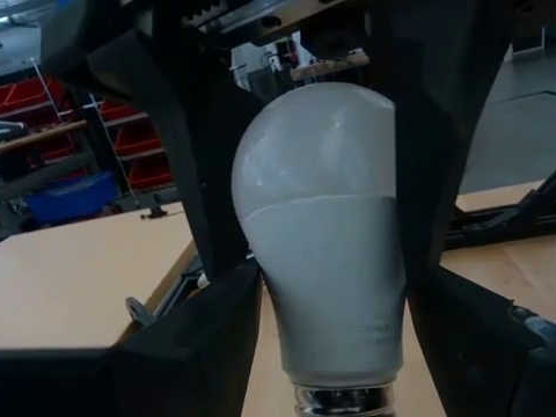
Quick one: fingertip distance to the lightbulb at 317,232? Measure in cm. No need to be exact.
3 centimeters
